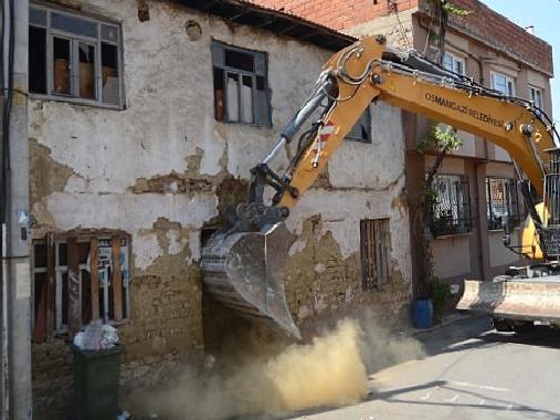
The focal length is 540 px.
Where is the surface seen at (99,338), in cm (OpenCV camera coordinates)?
(-207, 148, 631)

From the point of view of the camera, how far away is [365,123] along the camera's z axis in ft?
38.1

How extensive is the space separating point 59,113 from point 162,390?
3948 millimetres

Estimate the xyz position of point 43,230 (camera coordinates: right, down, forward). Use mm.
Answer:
(-2892, 251, 6737)

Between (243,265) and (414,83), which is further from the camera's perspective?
(414,83)

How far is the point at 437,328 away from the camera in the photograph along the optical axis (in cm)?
1141

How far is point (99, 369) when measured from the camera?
6192 millimetres

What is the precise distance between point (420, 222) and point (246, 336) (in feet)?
18.6

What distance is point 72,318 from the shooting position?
694 centimetres

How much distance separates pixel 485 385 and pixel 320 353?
90.9 inches

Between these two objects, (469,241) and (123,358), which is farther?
(469,241)

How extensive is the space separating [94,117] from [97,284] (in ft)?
7.24

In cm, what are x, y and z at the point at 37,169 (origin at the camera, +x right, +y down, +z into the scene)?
(-296, -49, 670)

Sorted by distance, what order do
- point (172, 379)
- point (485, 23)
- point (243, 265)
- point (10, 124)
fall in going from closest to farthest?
point (10, 124) → point (243, 265) → point (172, 379) → point (485, 23)

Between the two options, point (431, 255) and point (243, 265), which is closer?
point (243, 265)

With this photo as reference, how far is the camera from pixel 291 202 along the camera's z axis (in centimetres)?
718

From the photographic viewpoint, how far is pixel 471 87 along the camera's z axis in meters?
9.29

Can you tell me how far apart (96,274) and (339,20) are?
9754mm

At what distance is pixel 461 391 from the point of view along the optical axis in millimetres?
6976

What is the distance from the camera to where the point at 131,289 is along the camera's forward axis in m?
7.50

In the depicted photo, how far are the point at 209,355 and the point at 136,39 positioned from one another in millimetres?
4765

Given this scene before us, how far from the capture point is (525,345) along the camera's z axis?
9429 millimetres

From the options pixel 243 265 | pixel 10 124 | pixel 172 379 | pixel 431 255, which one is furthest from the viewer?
pixel 431 255
